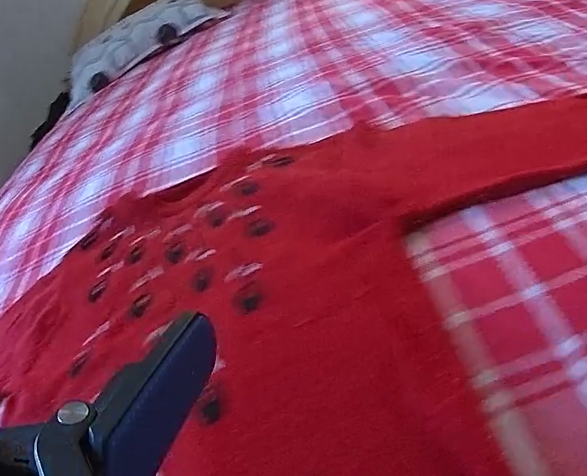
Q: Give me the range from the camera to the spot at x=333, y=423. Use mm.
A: Around 214 mm.
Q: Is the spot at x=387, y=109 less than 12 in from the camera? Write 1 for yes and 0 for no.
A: 0
